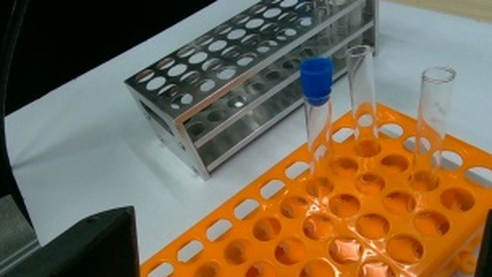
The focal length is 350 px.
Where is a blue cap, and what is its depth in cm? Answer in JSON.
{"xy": [316, 65], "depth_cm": 17.4}
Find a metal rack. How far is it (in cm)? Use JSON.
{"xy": [219, 89], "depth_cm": 28.7}
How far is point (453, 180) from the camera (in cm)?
20.8
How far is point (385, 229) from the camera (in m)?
0.201
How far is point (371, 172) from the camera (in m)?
0.227
